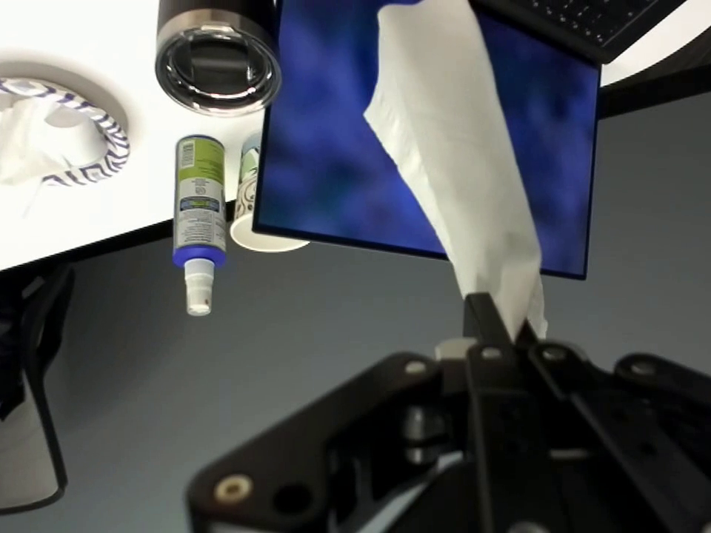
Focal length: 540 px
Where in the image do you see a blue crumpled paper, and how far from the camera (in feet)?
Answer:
No blue crumpled paper in view.
Locate a napkin and estimate the distance from the camera (feet).
Answer:
x=459, y=140, 0.6 feet
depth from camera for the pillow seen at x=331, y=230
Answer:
No pillow visible.
